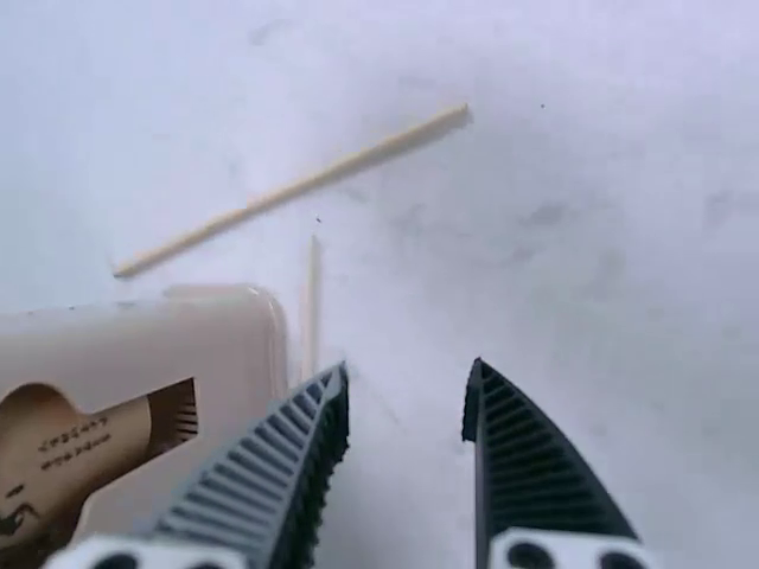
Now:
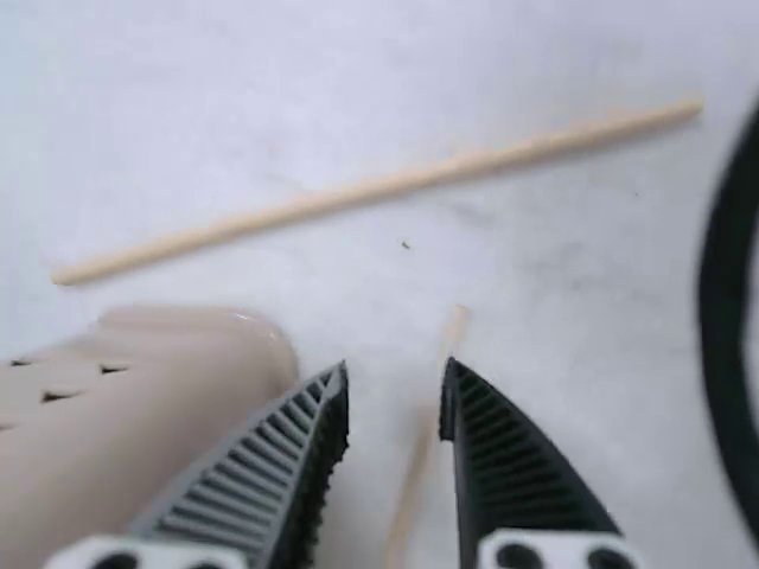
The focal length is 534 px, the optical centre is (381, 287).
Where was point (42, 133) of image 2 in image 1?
[107, 178]
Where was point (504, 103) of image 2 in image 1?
[365, 124]
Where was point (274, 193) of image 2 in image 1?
[240, 198]
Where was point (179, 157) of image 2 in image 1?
[185, 182]
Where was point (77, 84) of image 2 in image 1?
[126, 146]
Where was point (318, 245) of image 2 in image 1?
[269, 228]
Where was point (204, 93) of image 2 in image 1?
[197, 141]
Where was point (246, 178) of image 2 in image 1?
[223, 190]
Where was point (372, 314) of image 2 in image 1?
[305, 270]
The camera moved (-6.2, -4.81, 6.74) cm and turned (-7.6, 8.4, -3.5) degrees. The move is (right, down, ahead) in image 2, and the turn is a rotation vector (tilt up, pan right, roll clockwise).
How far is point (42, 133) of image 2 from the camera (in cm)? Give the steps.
Match in image 1: (107, 178)
Lens distortion: small
With the camera's turn undone = (107, 178) rotated by (7.6, -8.4, 3.5) degrees = (-5, 65)
Shift in y = 65 - 133 = -68 px
Pixels from centre = 65 - 287 = -222 px
Depth = (focal length * move down - pixels from centre * move ahead) / shift = (534 * (-4.81) - (-222) * 6.74) / (-68) = (-2568.54 - (-1496.28)) / (-68) = -1072.26 / (-68) = 15.8 cm
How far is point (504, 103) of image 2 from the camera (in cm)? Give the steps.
Match in image 1: (365, 124)
Lens distortion: small
With the camera's turn undone = (365, 124) rotated by (7.6, -8.4, 3.5) degrees = (296, 36)
Shift in x = 296 - 504 = -208 px
Pixels from centre = 296 - 381 = -85 px
Depth = (focal length * move right - pixels from centre * move ahead) / shift = (534 * (-6.2) - (-85) * 6.74) / (-208) = (-3310.8 - (-572.9)) / (-208) = -2737.9 / (-208) = 13.2 cm
